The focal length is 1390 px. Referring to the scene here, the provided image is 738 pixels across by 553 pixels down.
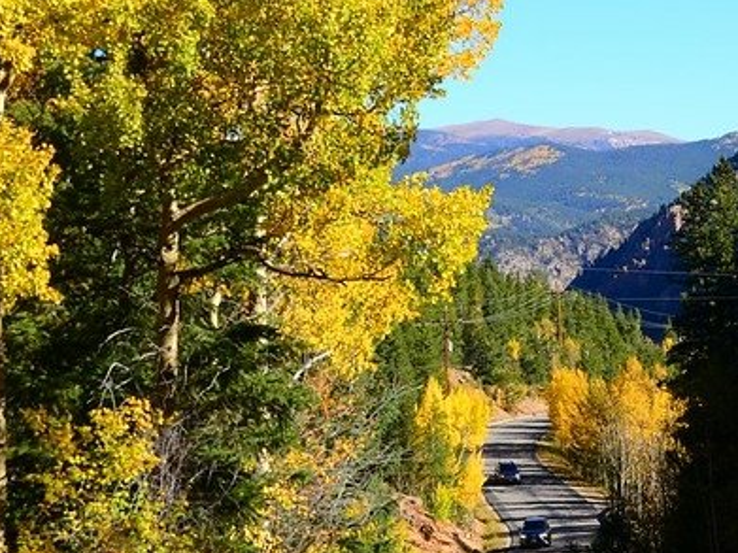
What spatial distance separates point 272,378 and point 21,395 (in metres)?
3.04

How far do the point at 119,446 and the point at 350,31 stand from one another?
477cm

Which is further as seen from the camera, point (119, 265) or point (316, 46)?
point (119, 265)

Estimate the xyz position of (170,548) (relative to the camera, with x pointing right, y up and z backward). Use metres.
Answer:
(-2.01, -2.76, -14.17)

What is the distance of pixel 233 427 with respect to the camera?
57.5ft

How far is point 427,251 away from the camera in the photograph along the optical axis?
16017mm

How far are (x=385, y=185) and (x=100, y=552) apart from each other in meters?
5.16

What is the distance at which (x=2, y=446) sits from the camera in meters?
15.5

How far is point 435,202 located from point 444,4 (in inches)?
105

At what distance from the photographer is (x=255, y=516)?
55.7 ft

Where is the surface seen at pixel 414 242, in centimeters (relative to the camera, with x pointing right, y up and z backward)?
(53, 40, -1610)

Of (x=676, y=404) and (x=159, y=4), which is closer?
(x=159, y=4)

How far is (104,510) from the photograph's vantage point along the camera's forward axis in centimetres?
1364

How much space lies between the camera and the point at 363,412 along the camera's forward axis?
21.8 m

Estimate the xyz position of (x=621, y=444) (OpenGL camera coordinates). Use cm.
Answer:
(1419, -942, -7748)

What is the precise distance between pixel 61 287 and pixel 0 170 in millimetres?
5482

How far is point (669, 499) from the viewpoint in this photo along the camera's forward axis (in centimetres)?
5350

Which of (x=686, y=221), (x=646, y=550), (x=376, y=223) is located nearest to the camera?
(x=376, y=223)

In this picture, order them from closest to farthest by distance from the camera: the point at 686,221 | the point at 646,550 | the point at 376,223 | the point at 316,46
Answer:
the point at 316,46 → the point at 376,223 → the point at 646,550 → the point at 686,221

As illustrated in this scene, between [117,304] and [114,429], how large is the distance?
363 cm

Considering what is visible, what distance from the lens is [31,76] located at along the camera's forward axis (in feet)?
53.5

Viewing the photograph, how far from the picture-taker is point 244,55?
46.8 ft
